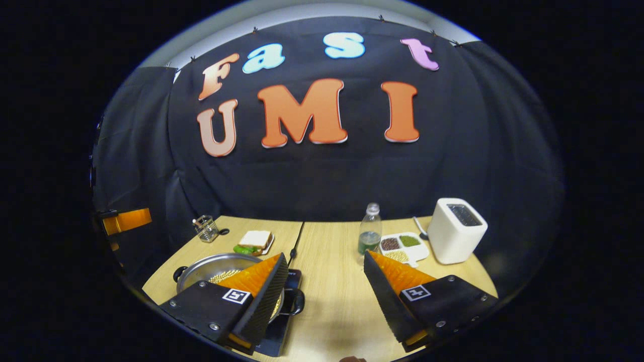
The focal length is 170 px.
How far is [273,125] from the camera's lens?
0.567 m

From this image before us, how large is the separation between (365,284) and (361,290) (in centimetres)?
2.4

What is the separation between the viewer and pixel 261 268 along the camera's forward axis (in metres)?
0.108

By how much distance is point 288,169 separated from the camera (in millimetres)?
639

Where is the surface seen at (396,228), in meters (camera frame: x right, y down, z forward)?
(0.285, 0.188, 0.553)

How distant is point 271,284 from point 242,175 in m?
0.671

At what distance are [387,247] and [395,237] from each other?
61 mm

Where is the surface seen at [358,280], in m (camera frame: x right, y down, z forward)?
(0.096, 0.290, 0.353)

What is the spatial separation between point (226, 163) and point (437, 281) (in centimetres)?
80.0

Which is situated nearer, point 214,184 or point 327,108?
point 327,108

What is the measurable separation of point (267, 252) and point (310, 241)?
0.156 m

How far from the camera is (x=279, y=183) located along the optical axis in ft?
2.173

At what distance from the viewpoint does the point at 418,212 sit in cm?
65.9

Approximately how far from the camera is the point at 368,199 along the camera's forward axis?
66.4 cm

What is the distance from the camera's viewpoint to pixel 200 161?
645 mm

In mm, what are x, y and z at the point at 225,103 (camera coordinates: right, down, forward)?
(-432, -408, 526)

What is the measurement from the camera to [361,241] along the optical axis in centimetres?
37.6

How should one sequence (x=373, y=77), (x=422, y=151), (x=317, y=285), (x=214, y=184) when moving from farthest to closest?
1. (x=214, y=184)
2. (x=422, y=151)
3. (x=373, y=77)
4. (x=317, y=285)

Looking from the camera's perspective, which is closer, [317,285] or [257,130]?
[317,285]

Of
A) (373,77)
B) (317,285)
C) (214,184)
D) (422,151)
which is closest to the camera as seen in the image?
(317,285)

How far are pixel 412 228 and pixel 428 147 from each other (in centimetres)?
38.4

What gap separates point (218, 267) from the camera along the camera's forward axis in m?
0.308

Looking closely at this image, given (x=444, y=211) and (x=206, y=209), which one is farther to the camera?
(x=206, y=209)
